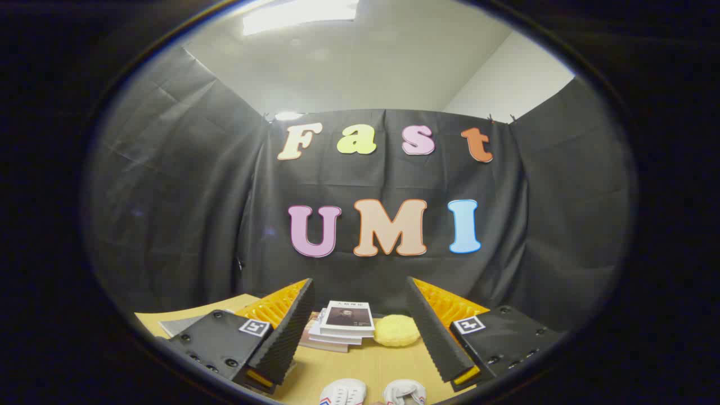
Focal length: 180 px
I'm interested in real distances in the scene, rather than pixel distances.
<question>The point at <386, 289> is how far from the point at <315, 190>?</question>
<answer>About 72.4 cm.</answer>
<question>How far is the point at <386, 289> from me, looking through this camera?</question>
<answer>About 83.8 cm.</answer>
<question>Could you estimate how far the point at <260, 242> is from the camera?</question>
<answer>About 96.2 cm.</answer>
